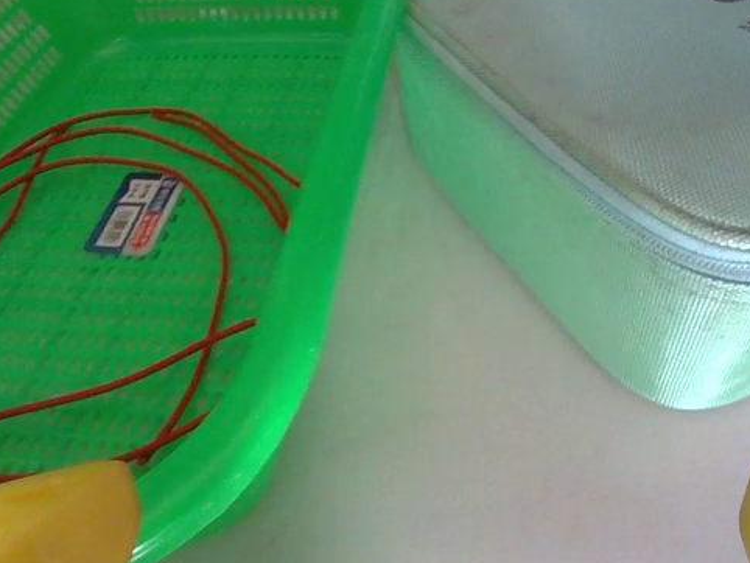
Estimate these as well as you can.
**Moving forward 0.5 m along where it's aimed, does the hand stay short of the small printed label seen at (134, 212)? (yes/no)**
no

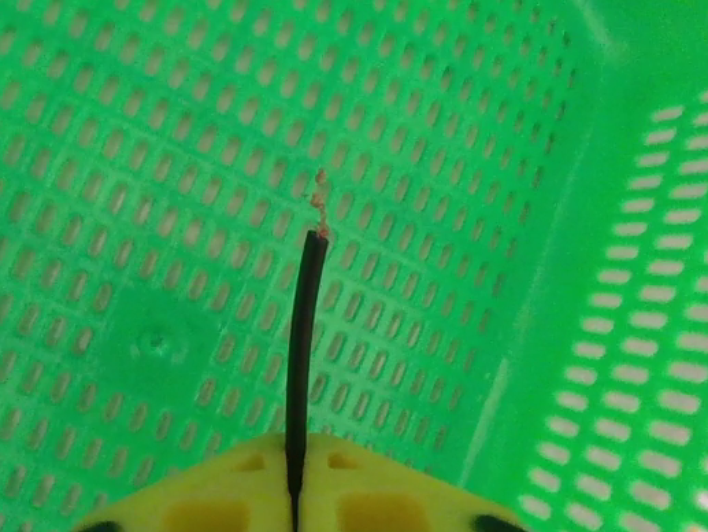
**Moving forward 0.1 m along where it's aimed, does the hand stay short of the green basket seen at (55, 140)? (yes/no)**
no

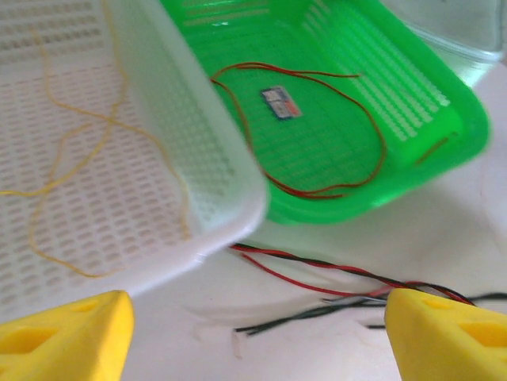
**Moving forward 0.6 m along where it's aimed, does the hand stay short of the small printed card? (yes/no)**
no

